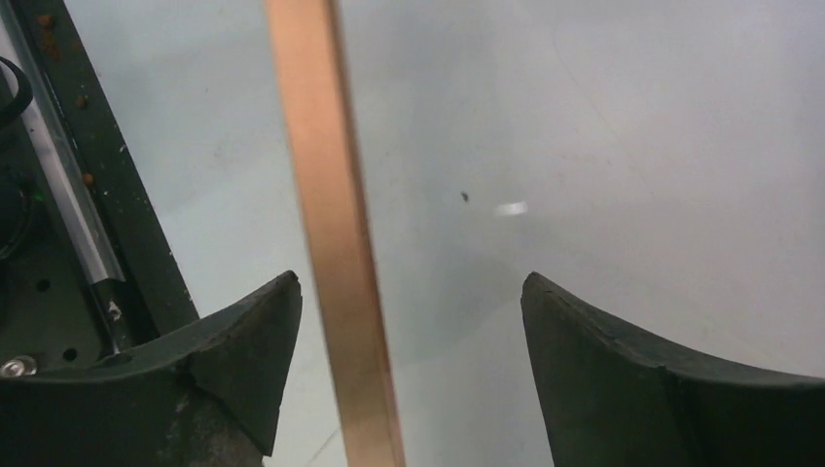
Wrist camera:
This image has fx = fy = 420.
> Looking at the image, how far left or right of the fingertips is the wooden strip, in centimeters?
Left: 2.6 cm
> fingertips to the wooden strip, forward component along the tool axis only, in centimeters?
~2.4 cm
